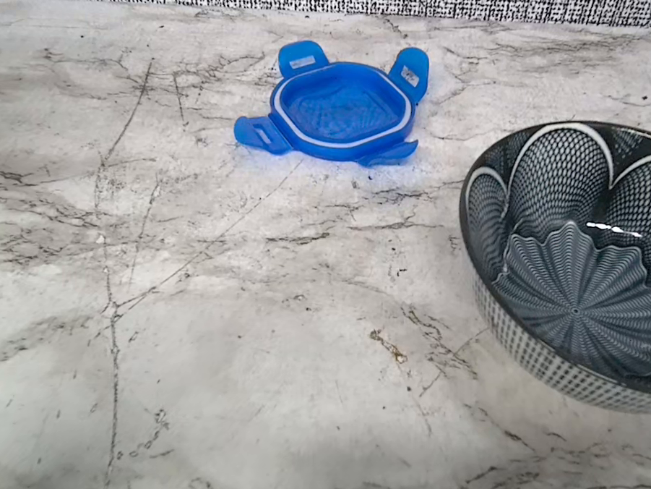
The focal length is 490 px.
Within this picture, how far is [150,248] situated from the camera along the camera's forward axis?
0.786 feet

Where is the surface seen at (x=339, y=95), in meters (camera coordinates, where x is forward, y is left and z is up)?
(0.313, -0.010, 0.085)

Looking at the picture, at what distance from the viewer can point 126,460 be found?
6.84 inches

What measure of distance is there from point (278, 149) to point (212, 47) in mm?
120

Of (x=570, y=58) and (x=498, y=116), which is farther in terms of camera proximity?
(x=570, y=58)

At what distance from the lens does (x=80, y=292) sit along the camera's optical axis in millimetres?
223

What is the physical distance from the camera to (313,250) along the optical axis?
23.5cm

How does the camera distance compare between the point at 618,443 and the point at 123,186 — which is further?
the point at 123,186

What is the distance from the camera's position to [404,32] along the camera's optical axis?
1.187 ft

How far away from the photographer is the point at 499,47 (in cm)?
34.8

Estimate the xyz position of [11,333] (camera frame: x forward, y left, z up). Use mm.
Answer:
(211, 128, -36)

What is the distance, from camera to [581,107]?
305 mm

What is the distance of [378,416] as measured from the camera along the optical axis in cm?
18.0

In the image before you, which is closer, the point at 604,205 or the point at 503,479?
the point at 503,479

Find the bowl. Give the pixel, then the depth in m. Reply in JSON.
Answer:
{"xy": [647, 263], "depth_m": 0.190}

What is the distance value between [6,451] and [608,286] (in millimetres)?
239

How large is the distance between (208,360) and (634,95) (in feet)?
1.01

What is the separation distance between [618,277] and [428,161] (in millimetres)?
118
